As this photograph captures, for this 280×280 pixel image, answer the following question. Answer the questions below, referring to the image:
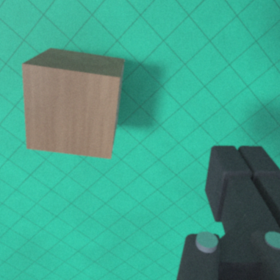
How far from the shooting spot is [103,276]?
0.231 m

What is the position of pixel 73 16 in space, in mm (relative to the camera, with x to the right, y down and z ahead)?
(-34, -63, 138)

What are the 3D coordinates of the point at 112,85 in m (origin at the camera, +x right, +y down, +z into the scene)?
(-0.012, -0.023, 0.114)

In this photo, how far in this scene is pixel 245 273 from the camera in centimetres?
5.9

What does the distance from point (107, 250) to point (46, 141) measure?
4.99 inches

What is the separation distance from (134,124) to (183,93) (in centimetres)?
3.5

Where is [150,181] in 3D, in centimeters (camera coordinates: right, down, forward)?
(0.8, 2.9, 18.6)

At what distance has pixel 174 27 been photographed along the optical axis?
140 millimetres

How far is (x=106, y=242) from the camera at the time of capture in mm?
212

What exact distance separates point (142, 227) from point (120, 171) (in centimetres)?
5.3

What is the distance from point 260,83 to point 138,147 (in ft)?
0.266

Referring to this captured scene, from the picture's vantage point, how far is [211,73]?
15.1 centimetres

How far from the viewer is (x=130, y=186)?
0.187m

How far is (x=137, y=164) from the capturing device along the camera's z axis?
0.179 metres

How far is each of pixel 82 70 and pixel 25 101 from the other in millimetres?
29

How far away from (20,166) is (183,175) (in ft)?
0.357

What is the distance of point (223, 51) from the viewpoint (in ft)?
0.479

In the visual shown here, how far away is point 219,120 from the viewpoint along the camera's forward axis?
0.540ft
